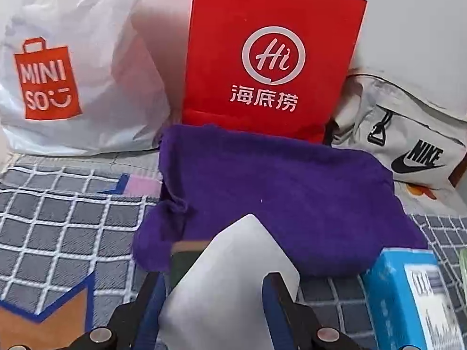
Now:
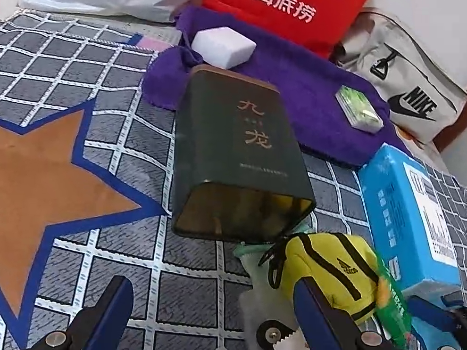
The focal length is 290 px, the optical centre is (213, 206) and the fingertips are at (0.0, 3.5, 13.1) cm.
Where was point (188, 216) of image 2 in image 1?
out of view
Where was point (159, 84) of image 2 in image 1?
[148, 252]
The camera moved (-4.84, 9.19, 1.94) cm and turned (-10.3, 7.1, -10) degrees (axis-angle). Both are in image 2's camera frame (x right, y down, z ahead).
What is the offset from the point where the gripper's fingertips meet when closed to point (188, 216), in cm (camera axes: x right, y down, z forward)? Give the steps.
In image 1: out of view, so can't triangulate
Depth by eye ~ 17.6 cm
Right of the camera = (x - centre x) * depth / focal length = (188 - 213) * 17.6 / 290 = -1.5 cm
Down from the camera = (y - centre y) * depth / focal length = (216 - 206) * 17.6 / 290 = 0.6 cm
Offset = (right, down, depth) - fingertips = (-1.5, 0.6, 17.6) - (0.0, 3.5, 13.1) = (-1.5, -2.9, 4.5) cm
Would the fingertips close on that exact spot? no
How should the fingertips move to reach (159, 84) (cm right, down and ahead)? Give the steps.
In image 1: (148, 252)
Lens distortion: too large to triangulate
Depth by eye ~ 23.3 cm
Right of the camera ~ -4.6 cm
Down from the camera ~ -10.6 cm
Offset = (right, down, depth) - fingertips = (-4.6, -10.6, 23.3) - (0.0, 3.5, 13.1) = (-4.6, -14.1, 10.2) cm
Would the fingertips close on that exact spot? no
